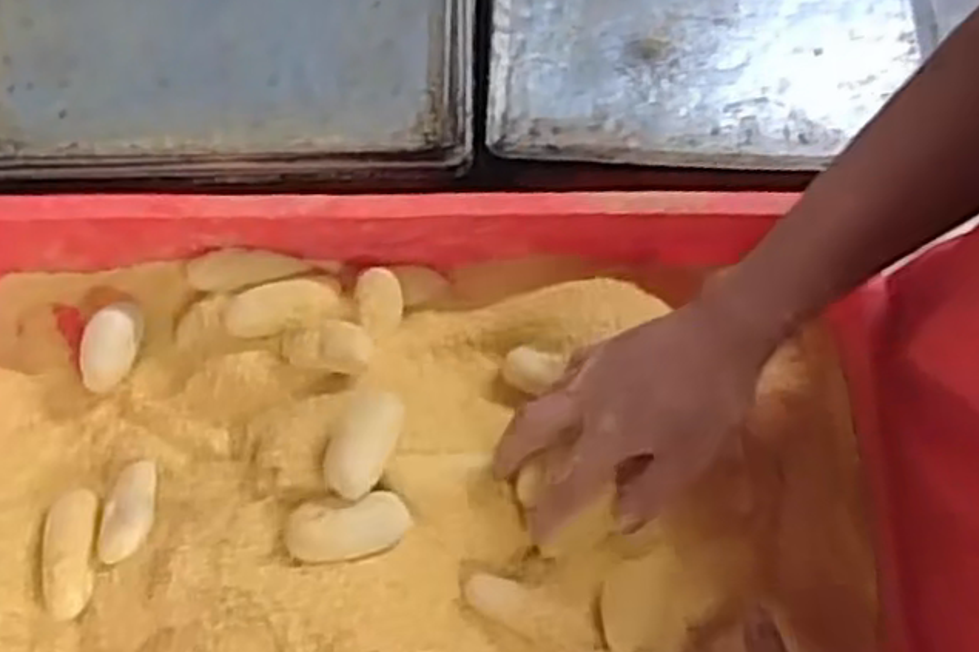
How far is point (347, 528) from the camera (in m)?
0.530
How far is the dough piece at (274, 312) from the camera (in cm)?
63.7
